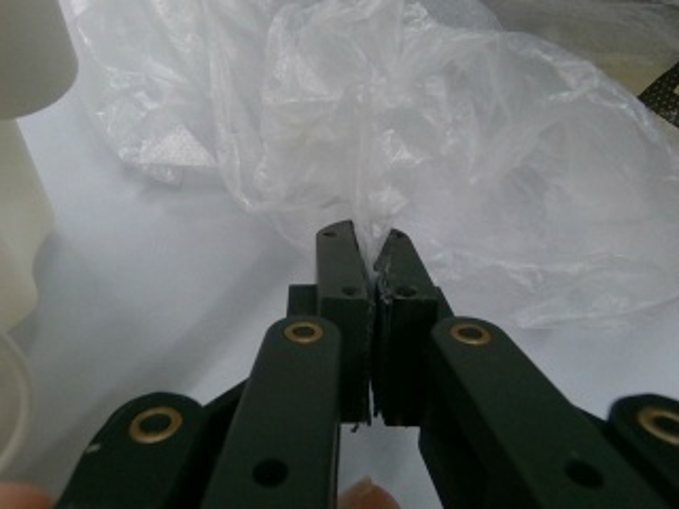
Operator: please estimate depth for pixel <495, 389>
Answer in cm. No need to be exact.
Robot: 6 centimetres
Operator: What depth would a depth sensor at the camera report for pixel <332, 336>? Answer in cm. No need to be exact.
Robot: 7 centimetres
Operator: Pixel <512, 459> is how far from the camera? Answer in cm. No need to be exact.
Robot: 5 centimetres
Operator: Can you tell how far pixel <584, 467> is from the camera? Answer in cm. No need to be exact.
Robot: 5 centimetres
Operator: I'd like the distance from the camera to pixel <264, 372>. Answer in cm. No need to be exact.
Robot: 6 centimetres
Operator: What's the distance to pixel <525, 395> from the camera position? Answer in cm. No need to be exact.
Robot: 6 centimetres
